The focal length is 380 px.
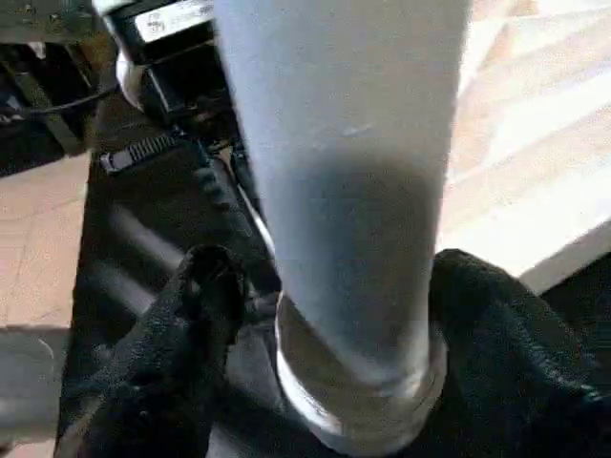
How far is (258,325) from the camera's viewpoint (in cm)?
16.6

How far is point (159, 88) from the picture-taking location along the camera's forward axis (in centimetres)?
17.3

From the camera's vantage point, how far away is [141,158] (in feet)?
0.863

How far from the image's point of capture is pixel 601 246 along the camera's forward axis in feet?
0.576

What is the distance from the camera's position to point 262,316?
16.9 cm

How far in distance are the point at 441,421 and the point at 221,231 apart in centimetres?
14.0

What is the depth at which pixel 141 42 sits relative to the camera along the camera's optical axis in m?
0.163

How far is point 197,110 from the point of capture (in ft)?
0.605

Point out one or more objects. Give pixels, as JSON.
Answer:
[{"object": "leg", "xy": [354, 191]}]

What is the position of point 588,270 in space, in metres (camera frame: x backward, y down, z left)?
(-0.172, 0.018, -0.131)

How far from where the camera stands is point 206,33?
0.169 m

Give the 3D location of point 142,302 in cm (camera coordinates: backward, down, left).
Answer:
(-18.1, 3.5, 8.0)
